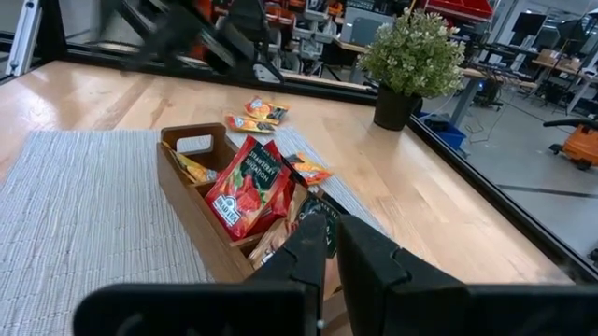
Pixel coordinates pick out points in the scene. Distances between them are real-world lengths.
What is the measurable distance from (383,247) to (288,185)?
0.16 meters

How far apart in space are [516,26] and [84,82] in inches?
188.40

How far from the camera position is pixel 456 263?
12.68 inches

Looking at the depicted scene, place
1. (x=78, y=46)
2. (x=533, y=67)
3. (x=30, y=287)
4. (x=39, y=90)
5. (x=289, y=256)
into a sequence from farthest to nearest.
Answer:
(x=533, y=67) > (x=78, y=46) > (x=39, y=90) > (x=30, y=287) > (x=289, y=256)

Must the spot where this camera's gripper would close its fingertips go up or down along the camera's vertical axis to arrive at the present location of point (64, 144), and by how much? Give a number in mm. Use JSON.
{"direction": "up", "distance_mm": 50}

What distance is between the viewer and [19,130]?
0.36m

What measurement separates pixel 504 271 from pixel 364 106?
1.572 feet

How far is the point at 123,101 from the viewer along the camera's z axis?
1.594 ft

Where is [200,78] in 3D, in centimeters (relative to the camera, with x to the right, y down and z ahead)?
(-21.4, -19.4, 64.0)

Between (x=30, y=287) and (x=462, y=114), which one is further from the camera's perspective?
(x=462, y=114)

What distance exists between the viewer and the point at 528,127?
12.772 feet

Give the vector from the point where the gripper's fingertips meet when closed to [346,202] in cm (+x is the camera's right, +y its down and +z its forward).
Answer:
(4.4, 2.0, 26.9)

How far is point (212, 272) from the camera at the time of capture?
0.805 feet

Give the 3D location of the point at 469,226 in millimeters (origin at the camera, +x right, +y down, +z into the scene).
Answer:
(215, 71, 388)

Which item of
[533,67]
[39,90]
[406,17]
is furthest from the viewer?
[533,67]

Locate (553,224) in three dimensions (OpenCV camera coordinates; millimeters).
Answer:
(1657, 355, 1985)

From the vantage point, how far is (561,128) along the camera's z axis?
4065 mm

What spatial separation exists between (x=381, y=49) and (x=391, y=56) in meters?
0.03

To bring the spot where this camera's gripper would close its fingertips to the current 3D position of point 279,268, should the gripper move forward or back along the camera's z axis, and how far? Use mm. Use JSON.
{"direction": "back", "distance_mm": 45}

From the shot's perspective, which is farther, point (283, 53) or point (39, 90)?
point (283, 53)

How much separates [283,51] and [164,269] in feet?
6.66

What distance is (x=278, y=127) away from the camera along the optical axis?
520 millimetres

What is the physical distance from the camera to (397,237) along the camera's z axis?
0.34 metres

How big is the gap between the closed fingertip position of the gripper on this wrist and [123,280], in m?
0.20

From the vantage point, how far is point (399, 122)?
2.012ft

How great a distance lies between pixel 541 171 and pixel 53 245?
11.299 ft

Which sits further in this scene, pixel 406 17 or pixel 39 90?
pixel 406 17
